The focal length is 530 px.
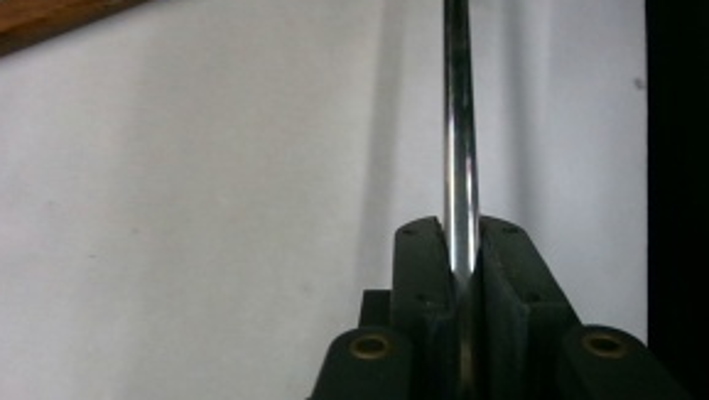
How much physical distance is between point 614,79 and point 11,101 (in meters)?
0.191

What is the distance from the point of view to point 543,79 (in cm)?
14.7

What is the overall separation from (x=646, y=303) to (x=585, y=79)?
0.063 meters

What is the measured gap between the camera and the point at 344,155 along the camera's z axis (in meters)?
0.154

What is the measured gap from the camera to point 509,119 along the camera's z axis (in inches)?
5.74

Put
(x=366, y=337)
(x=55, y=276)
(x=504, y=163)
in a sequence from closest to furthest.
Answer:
(x=366, y=337)
(x=504, y=163)
(x=55, y=276)

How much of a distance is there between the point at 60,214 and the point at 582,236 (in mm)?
154

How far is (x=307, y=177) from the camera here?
0.509 feet

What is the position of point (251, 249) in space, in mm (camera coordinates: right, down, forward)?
(-28, 14, 153)

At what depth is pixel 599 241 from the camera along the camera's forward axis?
0.131 m

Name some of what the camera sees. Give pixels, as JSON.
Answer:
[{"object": "thin steel rod", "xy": [457, 114]}]

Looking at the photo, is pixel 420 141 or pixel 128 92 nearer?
pixel 420 141

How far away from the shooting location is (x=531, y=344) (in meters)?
0.071

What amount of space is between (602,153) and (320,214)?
0.259 ft

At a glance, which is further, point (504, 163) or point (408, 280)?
point (504, 163)

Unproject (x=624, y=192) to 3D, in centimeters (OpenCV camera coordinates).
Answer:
(7.1, -0.2, 13.3)

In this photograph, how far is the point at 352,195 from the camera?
0.494 feet

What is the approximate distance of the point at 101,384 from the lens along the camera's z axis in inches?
5.99
